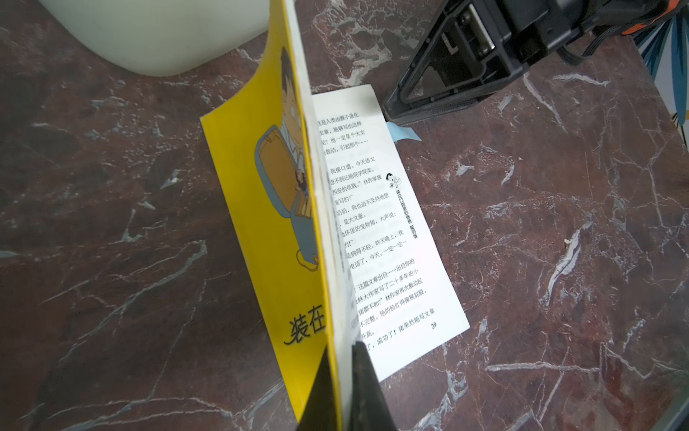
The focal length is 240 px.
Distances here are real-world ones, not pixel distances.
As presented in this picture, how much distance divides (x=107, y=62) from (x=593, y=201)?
1.664ft

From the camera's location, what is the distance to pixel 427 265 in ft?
0.68

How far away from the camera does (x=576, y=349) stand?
246 millimetres

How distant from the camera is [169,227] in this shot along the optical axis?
0.542ft

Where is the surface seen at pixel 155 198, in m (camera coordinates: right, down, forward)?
(-0.130, -0.011, 0.166)

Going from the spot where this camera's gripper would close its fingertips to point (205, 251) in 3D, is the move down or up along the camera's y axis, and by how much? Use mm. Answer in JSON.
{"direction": "up", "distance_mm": 27}

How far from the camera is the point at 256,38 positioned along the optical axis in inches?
8.32

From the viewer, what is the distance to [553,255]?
262 millimetres

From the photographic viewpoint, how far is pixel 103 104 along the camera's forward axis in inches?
6.61

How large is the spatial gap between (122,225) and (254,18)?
0.17m

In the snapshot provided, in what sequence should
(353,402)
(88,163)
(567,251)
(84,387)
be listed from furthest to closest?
(567,251), (88,163), (84,387), (353,402)

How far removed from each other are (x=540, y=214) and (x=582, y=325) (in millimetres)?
116

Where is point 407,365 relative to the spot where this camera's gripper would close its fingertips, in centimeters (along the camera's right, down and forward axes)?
(5.1, 6.2, 9.7)

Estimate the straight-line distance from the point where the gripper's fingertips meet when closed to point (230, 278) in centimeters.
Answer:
11.0

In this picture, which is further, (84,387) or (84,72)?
(84,72)

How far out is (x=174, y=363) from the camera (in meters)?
0.15

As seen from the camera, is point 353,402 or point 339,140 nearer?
point 353,402

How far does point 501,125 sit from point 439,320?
0.22 metres

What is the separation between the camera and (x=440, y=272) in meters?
0.21

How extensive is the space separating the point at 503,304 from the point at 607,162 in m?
0.27

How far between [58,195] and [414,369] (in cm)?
27.2

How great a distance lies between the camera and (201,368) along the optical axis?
0.15 m

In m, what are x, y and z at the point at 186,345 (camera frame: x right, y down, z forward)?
(-0.102, 0.079, 0.155)

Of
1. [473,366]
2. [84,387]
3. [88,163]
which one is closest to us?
[84,387]

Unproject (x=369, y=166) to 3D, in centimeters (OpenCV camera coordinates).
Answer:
(2.3, -4.1, 21.7)

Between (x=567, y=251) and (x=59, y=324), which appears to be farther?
(x=567, y=251)

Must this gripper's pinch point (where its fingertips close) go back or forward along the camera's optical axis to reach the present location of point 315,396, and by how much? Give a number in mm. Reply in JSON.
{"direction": "back", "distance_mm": 28}
